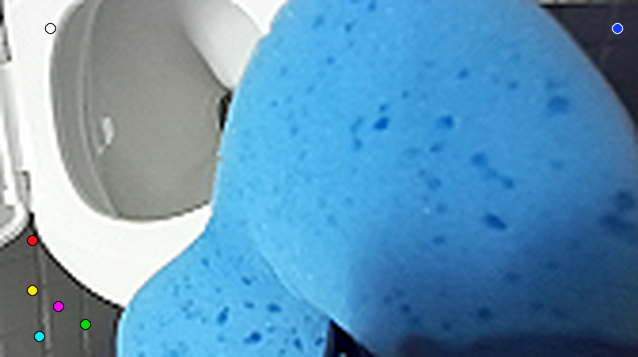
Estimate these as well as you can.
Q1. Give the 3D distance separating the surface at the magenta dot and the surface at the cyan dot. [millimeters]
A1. approx 68 millimetres

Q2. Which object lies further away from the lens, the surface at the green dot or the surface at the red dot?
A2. Probably the surface at the green dot.

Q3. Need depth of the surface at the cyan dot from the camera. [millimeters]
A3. Looks like 732 millimetres.

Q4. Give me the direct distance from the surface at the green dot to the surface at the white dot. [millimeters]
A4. My estimate is 753 millimetres.

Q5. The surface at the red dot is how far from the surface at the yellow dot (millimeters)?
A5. Best guess: 110 millimetres.

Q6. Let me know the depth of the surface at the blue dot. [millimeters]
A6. It's about 419 millimetres away.

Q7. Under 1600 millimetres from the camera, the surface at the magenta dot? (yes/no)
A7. Yes.

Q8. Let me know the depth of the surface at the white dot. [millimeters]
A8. Depth: 342 millimetres.

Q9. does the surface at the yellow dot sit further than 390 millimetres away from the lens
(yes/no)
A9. Yes.

